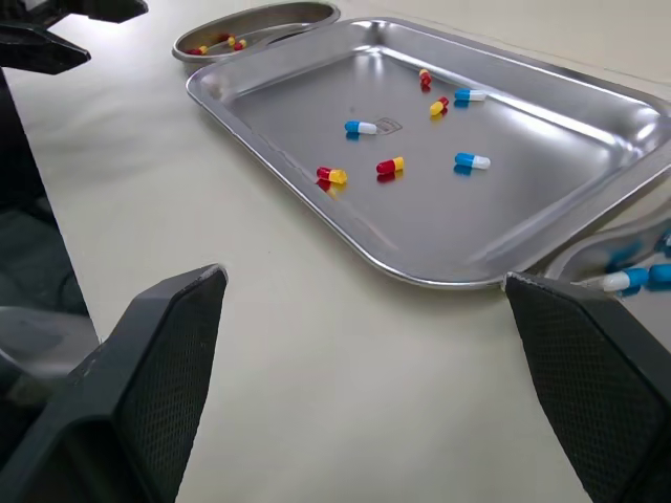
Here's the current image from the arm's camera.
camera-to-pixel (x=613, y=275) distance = 6.6 in
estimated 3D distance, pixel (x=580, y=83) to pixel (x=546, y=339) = 9.5 in
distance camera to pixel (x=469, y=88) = 12.6 in
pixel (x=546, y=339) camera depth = 3.3 in
